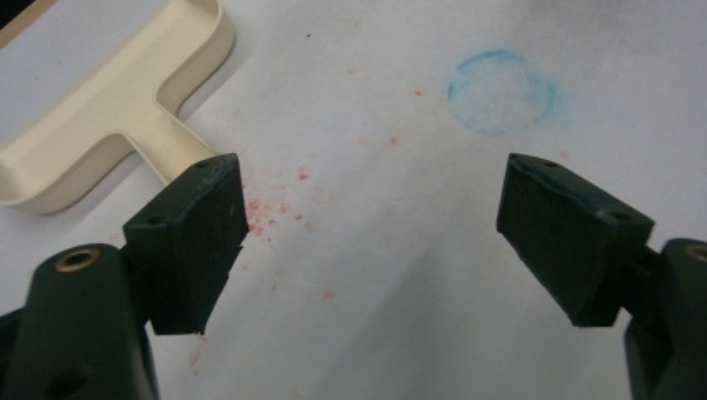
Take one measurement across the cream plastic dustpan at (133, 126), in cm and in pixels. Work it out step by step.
Physical size ≈ 14.9 cm
Edge pixels: (34, 212), (232, 41)
Size in pixels = √((232 - 34)² + (212 - 41)²) = 262 px
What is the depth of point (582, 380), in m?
0.114
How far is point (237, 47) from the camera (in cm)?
23.1
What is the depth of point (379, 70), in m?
0.191
